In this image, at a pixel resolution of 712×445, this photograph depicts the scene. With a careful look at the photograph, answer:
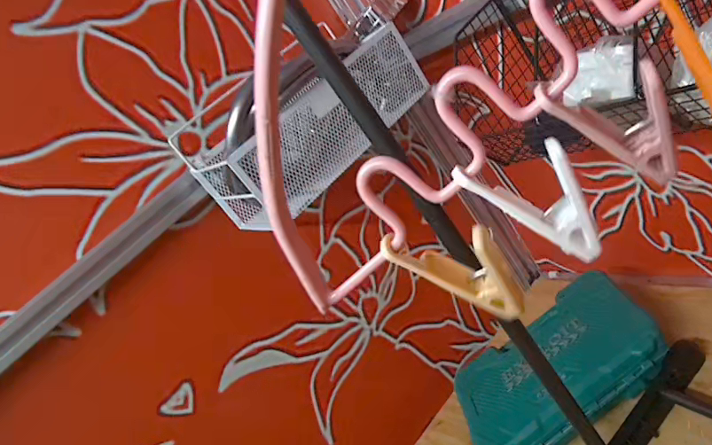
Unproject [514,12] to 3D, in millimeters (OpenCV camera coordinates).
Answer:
(172, -206, 632)

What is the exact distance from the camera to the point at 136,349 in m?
0.748

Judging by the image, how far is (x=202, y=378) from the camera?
775mm

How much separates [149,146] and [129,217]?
0.079 metres

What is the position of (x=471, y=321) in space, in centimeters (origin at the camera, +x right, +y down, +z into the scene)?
(18.8, 14.8, 93.7)

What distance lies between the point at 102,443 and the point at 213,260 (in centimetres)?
22.1

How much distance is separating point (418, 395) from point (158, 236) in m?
0.407

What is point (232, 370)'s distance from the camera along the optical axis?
78.8cm

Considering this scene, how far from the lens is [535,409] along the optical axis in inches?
24.33

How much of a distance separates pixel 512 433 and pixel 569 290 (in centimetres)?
21.4

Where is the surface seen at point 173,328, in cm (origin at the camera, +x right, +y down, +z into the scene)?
(-20.1, 11.9, 76.4)

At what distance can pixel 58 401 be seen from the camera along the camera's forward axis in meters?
0.716

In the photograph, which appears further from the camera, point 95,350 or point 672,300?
point 95,350

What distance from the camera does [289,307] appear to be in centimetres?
82.2

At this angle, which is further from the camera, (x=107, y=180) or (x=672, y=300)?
(x=107, y=180)

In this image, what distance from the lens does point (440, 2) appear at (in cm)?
75.4

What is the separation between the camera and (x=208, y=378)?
0.777m

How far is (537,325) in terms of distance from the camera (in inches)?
29.33

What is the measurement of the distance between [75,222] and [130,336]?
127 mm

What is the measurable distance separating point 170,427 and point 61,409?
0.108 metres
